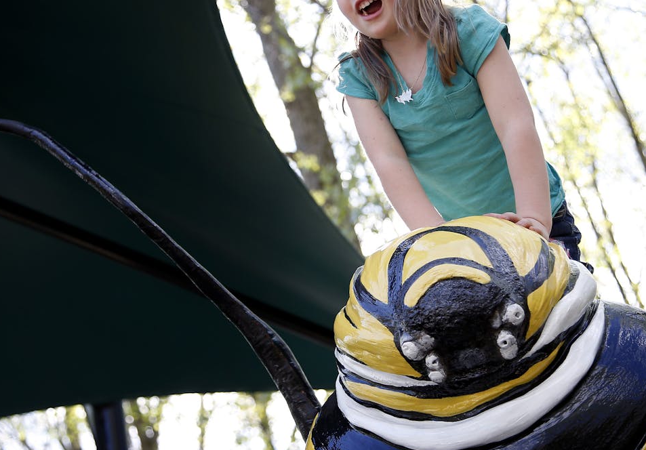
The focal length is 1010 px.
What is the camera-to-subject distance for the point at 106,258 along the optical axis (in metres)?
1.79

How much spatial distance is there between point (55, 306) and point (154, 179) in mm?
341

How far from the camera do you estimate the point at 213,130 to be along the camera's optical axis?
6.05ft

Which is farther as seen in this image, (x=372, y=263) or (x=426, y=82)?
(x=426, y=82)

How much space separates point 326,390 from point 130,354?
0.50m

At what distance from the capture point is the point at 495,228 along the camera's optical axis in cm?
70

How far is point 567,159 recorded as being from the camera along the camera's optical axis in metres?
8.00

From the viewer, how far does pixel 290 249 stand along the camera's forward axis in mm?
1996

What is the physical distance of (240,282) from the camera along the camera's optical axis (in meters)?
1.98

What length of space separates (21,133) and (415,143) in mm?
424

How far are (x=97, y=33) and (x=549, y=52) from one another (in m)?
5.91

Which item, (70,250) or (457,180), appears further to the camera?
(70,250)

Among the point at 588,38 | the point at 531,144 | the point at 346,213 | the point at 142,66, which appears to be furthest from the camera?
the point at 588,38

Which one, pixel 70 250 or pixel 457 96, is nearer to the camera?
pixel 457 96

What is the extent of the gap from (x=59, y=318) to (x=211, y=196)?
15.8 inches

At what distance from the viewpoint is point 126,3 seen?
1.67 m

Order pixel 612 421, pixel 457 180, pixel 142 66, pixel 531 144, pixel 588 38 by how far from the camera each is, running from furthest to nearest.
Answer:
pixel 588 38
pixel 142 66
pixel 457 180
pixel 531 144
pixel 612 421

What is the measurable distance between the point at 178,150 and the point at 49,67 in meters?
0.28

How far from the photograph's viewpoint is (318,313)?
2.05m

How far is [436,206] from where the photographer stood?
1.21m

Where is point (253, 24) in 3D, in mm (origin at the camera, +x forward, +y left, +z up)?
(6353, 436, 1266)

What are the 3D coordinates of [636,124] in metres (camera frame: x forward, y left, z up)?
(7.93, -2.41, 0.78)

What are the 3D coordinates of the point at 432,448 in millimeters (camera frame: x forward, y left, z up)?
(653, -69, -143)
